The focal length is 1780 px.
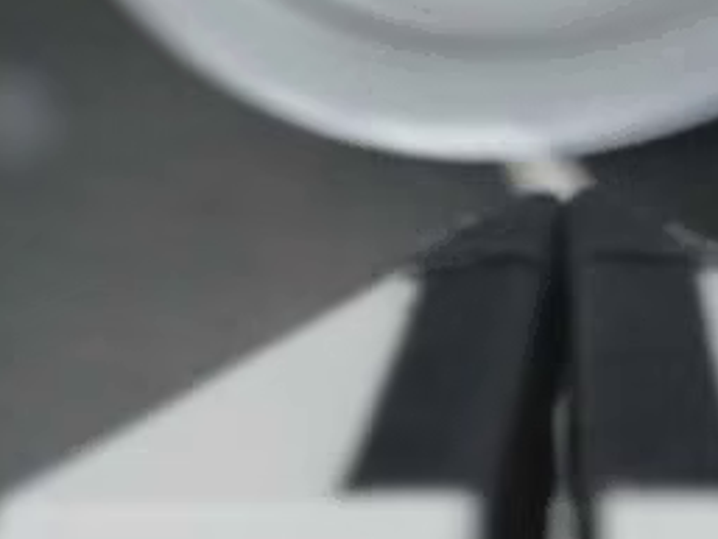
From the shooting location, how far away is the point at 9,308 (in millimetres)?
415

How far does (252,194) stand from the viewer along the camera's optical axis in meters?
0.384

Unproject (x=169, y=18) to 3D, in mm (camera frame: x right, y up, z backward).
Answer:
(-39, 52, -374)

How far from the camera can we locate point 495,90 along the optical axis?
1.115ft

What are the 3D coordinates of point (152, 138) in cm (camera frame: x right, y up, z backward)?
(-4.5, 2.9, -40.1)

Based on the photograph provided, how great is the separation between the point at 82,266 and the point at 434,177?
90 millimetres

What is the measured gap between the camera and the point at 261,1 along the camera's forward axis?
14.50 inches

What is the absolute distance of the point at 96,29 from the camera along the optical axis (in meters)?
0.416

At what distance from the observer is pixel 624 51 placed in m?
0.330

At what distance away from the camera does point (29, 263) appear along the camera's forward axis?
413 millimetres

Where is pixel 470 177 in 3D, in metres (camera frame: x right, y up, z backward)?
(0.022, 0.019, -0.358)

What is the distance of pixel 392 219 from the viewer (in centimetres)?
36.6

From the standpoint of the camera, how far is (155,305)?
1.292ft
